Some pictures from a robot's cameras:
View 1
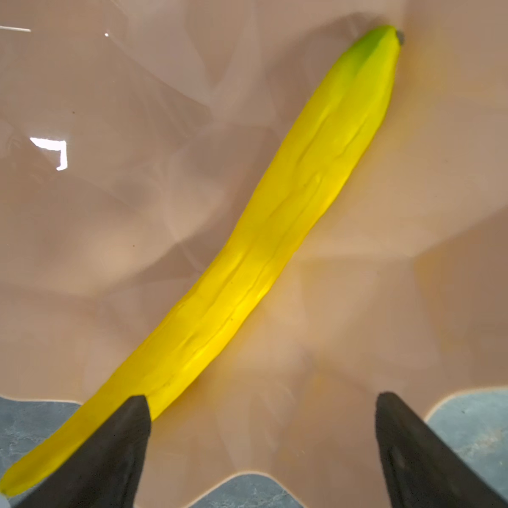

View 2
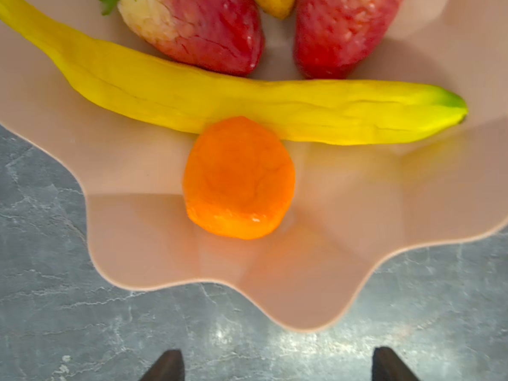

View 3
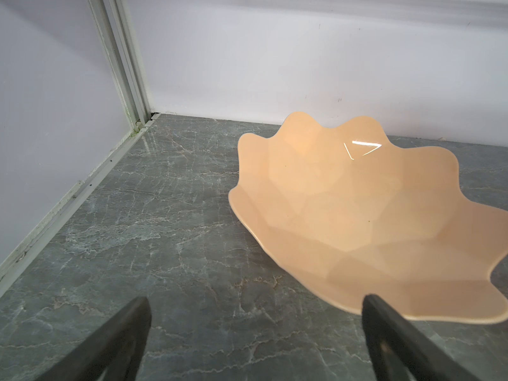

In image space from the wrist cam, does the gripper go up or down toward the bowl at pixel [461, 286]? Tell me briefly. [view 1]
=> Move the hand up.
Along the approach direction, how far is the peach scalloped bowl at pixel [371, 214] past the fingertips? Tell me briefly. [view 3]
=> Approximately 6.0 inches.
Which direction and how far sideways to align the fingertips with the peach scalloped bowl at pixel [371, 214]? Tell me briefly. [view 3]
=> 5.8 inches right.
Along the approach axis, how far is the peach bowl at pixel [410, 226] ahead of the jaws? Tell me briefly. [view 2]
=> Estimated 2.5 inches.
